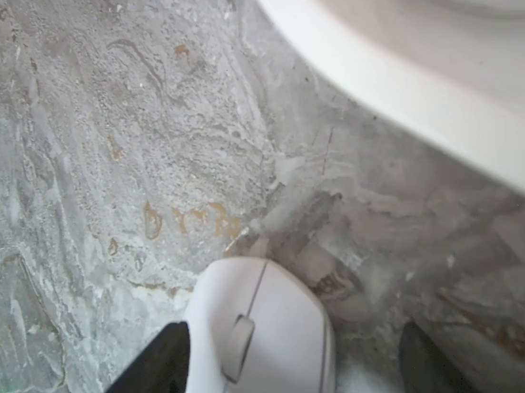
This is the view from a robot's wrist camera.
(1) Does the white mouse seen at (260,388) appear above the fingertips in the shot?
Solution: no
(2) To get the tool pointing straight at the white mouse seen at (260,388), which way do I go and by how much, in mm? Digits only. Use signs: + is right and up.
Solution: [-10, -9]
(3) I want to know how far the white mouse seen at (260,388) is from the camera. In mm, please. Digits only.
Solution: 92
